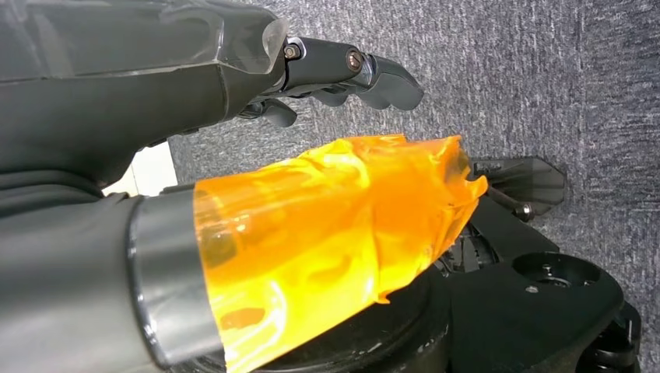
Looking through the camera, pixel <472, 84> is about 49 cm away.
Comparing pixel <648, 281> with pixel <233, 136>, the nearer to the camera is pixel <648, 281>.
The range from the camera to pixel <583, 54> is 41 cm.
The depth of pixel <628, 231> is 43 cm.
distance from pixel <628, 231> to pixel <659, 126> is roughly 14 cm
